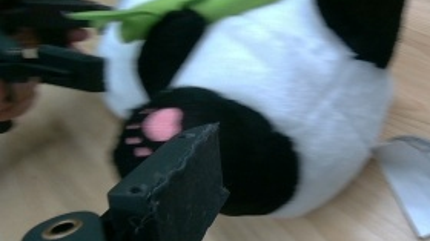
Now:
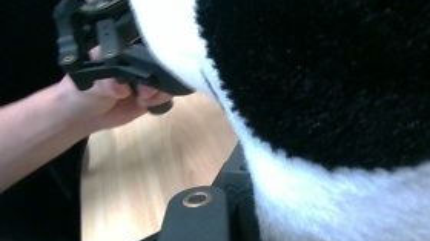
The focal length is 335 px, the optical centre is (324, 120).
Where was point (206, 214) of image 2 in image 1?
on the gripper
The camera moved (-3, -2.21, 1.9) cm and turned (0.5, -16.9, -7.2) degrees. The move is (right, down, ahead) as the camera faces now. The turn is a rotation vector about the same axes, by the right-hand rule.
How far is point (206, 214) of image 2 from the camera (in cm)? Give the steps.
In image 1: it moves with the camera, so can't triangulate
Depth by eye ≈ 6.5 cm
